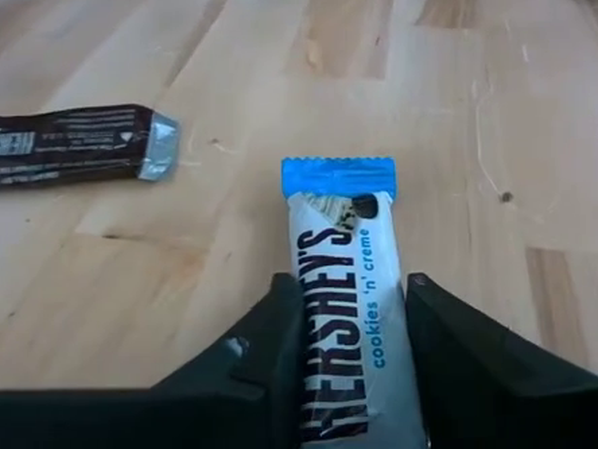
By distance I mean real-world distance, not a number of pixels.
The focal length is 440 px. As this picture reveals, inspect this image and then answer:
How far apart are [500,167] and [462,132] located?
0.066ft

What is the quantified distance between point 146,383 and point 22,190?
3.34 inches

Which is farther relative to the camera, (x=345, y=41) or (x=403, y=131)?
(x=345, y=41)

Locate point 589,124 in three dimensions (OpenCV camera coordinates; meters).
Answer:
(0.103, -0.035, 0.151)

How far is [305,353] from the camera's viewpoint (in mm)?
89

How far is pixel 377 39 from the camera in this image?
0.20 meters

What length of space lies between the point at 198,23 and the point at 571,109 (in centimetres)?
17.0

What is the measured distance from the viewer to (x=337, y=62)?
0.613 ft

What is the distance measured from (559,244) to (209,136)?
11.8cm

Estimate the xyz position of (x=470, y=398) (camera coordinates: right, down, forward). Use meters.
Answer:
(0.028, 0.028, 0.069)

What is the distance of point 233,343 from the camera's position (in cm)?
7.1

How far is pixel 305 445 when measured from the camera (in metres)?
0.08

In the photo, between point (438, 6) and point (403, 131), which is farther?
point (438, 6)

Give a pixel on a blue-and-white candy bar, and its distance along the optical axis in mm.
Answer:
[344,295], 99 mm

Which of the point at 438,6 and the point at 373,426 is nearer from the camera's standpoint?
the point at 373,426

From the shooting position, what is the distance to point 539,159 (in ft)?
0.46

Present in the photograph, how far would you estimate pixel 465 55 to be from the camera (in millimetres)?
184

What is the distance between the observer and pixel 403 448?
0.08 m
